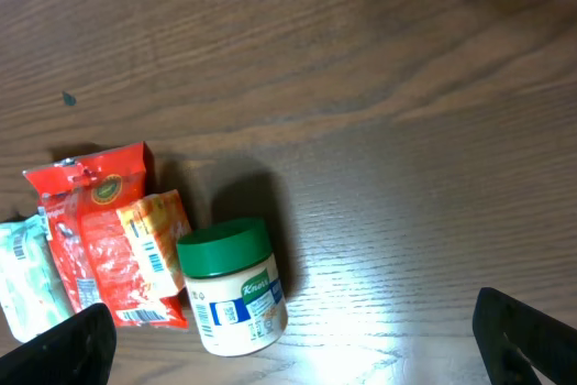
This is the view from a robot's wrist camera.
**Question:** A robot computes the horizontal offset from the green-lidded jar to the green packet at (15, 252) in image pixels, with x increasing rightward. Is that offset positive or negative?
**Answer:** Negative

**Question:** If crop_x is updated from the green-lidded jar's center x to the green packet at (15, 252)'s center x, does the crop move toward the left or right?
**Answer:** Left

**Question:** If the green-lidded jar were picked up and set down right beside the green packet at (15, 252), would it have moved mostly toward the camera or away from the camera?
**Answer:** Away from the camera

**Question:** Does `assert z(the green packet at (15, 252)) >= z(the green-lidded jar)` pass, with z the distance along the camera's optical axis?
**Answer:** Yes

